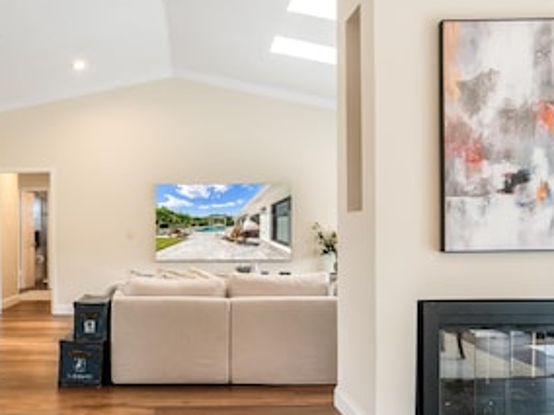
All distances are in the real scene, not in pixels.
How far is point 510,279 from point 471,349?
0.41 m

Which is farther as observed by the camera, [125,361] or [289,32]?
[289,32]

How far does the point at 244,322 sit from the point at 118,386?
3.47 ft

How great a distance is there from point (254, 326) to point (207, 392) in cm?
61

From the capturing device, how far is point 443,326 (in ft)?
12.2

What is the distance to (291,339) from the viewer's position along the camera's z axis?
523cm

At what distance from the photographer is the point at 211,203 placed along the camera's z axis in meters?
9.51

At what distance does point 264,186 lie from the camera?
961 cm

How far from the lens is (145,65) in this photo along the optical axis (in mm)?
8875

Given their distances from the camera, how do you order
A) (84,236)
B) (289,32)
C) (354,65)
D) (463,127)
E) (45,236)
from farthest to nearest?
(45,236) > (84,236) > (289,32) > (354,65) > (463,127)

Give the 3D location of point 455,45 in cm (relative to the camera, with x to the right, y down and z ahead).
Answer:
(89, -81, 376)

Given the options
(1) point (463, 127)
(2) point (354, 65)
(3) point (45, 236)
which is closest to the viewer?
(1) point (463, 127)

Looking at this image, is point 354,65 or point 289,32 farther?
point 289,32

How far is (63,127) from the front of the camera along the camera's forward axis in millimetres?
9419

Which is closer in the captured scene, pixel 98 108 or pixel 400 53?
pixel 400 53

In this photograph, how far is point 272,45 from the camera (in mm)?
7693

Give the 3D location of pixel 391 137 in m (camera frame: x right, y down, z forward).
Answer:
(0.57, -0.35, 3.73)

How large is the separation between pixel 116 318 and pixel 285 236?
463 centimetres

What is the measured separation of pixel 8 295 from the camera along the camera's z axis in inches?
419

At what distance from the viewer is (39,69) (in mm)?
8086

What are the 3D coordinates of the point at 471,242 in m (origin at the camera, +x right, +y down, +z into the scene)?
(0.97, 0.18, 3.72)

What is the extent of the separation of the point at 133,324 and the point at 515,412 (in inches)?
106

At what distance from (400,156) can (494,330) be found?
1010 millimetres
